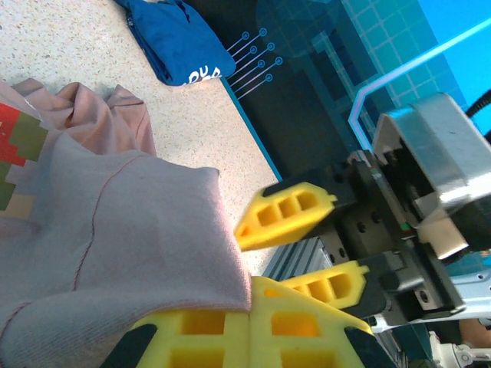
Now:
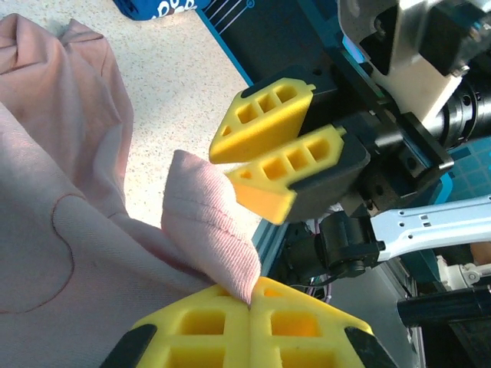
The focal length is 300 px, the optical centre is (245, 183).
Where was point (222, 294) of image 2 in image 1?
on the gripper
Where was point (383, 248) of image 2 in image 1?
[375, 322]
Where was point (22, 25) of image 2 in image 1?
[81, 92]
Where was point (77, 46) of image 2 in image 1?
[120, 109]
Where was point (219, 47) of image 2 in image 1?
[237, 112]
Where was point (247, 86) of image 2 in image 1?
[258, 148]
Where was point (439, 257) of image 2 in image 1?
[431, 333]
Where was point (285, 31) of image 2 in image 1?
[297, 104]
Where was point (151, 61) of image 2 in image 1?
[177, 122]
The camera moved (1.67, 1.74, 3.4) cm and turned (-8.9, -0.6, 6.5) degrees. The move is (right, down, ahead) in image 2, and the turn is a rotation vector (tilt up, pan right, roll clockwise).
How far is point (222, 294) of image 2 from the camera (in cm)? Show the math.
In image 1: it moves with the camera, so can't triangulate
Depth by eye ≈ 7.8 cm
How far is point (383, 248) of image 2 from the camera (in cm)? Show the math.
In image 1: (375, 322)
Lens distortion: small
Corrected for the turn = (375, 322) rotated by (8.9, 0.6, -6.5) degrees = (383, 255)
Disparity in y = 255 - 248 = 7 px, too small to triangulate
Depth by eye ≈ 39.0 cm
